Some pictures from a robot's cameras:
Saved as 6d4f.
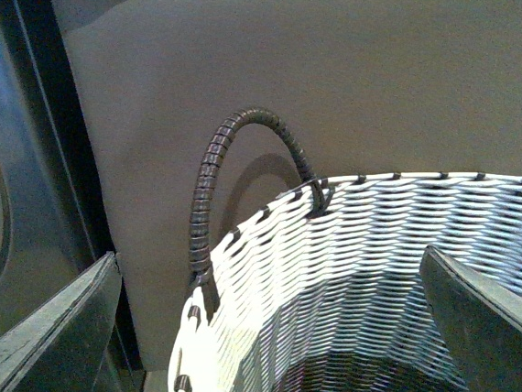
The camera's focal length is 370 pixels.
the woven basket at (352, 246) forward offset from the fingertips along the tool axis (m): 0.190
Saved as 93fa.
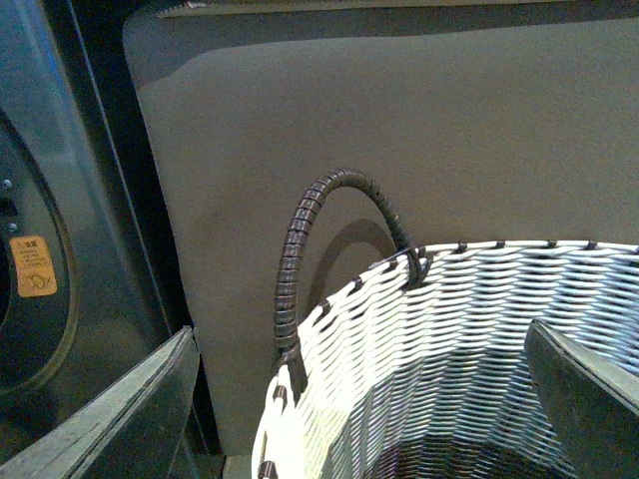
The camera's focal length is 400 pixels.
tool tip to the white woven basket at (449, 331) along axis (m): 0.190
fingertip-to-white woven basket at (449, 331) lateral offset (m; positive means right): +0.106
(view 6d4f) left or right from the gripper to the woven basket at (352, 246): right
